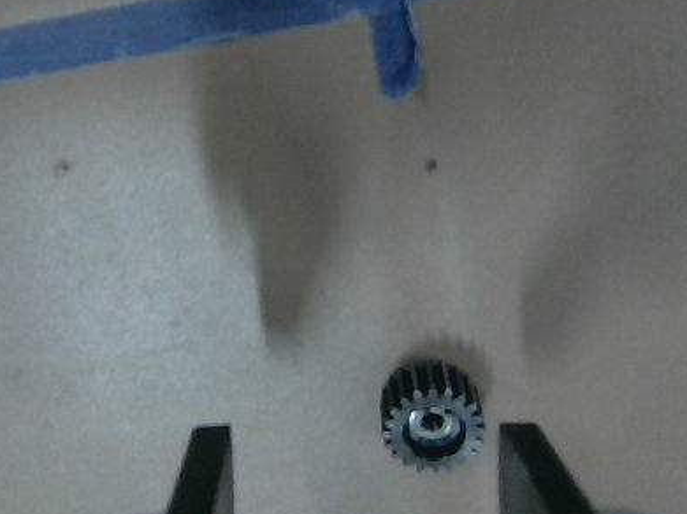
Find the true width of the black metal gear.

Roughly 2 cm

